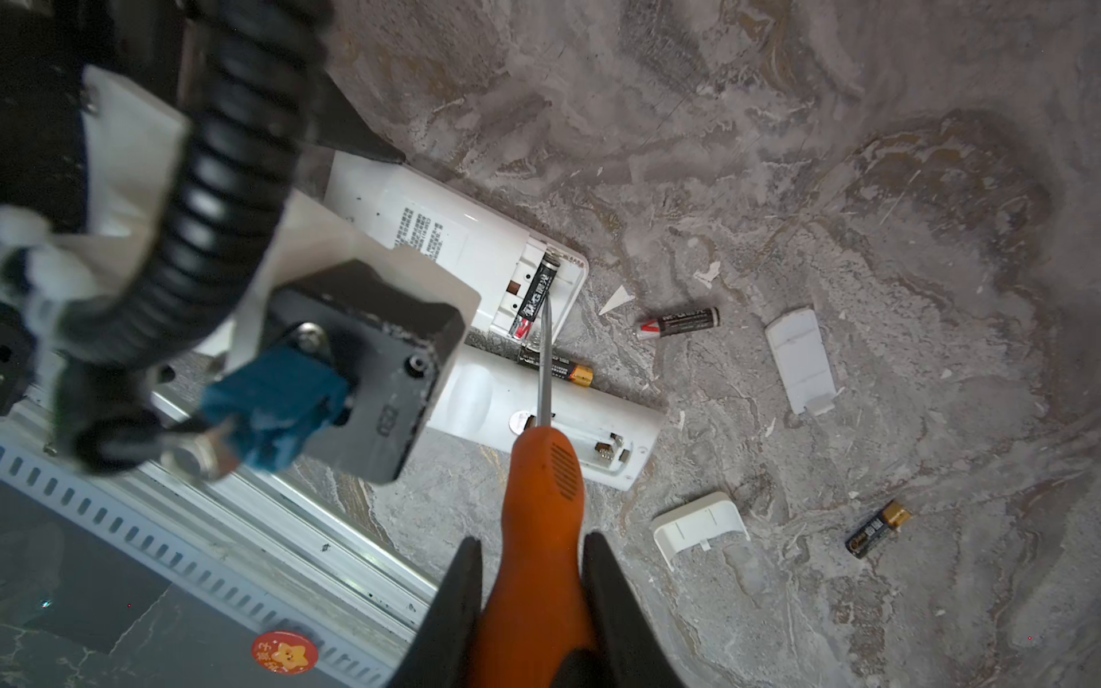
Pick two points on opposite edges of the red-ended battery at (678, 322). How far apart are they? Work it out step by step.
Physical size ≈ 4.5 cm
Edge pixels: (636, 331), (720, 315)
Apparent size = √((720 − 636)² + (331 − 315)²) = 86 px
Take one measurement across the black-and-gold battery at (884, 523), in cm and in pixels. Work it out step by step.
Physical size ≈ 4.3 cm
Edge pixels: (851, 553), (903, 507)
Apparent size = √((903 − 851)² + (553 − 507)²) = 69 px
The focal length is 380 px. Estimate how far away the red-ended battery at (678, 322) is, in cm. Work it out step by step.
Distance = focal length × physical size / apparent size = 380 × 4.5 / 86 = 19.9 cm
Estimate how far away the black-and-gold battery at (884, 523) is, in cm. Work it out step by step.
Distance = focal length × physical size / apparent size = 380 × 4.3 / 69 = 23.7 cm
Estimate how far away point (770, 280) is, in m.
0.20
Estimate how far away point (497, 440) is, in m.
0.21
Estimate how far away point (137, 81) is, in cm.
8.3
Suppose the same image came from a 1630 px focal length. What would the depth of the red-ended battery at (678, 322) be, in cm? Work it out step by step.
Distance = focal length × physical size / apparent size = 1630 × 4.5 / 86 = 85.3 cm
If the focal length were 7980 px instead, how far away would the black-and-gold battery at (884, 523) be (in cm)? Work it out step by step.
Distance = focal length × physical size / apparent size = 7980 × 4.3 / 69 = 497.3 cm
